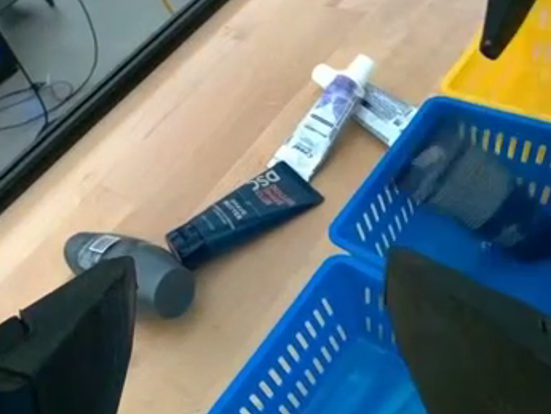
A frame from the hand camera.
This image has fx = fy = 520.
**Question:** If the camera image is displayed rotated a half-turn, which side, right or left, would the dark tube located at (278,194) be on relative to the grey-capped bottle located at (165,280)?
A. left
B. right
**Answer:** A. left

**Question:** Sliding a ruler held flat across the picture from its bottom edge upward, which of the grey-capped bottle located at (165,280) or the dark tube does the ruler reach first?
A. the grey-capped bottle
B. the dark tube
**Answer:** A. the grey-capped bottle

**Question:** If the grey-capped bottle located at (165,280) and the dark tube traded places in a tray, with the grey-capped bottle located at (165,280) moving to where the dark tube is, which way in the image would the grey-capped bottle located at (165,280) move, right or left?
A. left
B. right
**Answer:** B. right

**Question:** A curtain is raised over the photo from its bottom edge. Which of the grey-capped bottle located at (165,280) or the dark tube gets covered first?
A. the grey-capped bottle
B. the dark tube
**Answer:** A. the grey-capped bottle

